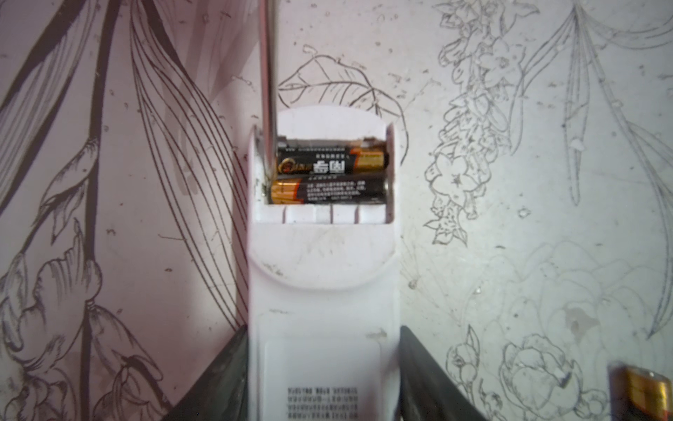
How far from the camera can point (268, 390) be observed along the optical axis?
0.081m

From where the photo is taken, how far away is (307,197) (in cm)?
8.7

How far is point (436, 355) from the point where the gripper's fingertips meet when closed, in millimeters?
48

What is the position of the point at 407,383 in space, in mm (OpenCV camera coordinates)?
(28, 55, 79)

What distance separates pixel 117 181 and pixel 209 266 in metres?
0.055

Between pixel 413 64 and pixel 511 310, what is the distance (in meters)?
0.107

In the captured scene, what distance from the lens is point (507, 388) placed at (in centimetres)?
9.5

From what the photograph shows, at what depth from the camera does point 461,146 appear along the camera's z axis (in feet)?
0.338

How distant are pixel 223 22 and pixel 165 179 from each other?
7.3 centimetres

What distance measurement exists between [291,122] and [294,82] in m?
0.030

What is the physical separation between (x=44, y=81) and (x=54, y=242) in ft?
0.235

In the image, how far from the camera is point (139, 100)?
4.28 inches

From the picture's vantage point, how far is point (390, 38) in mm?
108

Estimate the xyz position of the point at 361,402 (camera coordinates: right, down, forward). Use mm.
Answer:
(13, 63, 81)

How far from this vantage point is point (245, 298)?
0.100 m

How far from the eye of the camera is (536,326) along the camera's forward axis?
0.096 metres

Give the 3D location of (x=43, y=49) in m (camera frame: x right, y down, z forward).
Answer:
(-0.133, -0.070, 0.112)

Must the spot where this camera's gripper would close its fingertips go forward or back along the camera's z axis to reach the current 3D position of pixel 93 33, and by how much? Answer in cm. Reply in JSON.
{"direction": "forward", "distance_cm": 1.8}

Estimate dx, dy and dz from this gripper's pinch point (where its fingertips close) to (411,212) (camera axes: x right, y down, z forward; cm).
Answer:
(3.9, -4.8, 0.7)

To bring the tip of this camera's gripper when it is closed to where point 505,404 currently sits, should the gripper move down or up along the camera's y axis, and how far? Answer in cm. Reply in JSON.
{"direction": "down", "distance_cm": 2.3}

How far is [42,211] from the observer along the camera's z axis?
10.6cm

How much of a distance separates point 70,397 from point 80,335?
0.078 ft
